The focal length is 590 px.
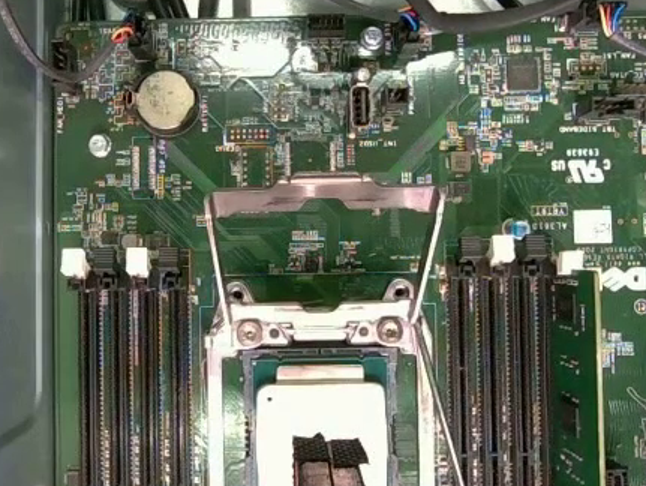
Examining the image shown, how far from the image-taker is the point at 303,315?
0.194m

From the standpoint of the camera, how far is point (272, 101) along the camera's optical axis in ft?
0.667

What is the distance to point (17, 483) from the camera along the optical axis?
0.576 feet

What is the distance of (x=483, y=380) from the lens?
202mm

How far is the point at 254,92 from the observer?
0.667 feet

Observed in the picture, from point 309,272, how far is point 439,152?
0.061 metres

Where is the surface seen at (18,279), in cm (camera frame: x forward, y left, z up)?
(18.0, 9.5, -1.2)

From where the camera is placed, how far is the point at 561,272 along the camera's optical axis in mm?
187

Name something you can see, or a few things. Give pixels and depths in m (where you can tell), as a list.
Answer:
- cpu cover [324,183]
- thin wire locking lever [444,420]
- coin battery [165,101]: 0.196 m

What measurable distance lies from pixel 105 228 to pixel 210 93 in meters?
0.059

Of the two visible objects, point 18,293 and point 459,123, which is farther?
point 459,123

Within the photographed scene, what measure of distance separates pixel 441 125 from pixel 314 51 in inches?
2.00

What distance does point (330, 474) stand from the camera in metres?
0.139

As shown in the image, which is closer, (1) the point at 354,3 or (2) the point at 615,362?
(1) the point at 354,3

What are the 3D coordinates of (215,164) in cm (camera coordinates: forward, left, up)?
(20.2, 3.7, 2.7)

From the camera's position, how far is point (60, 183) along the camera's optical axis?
0.655 feet
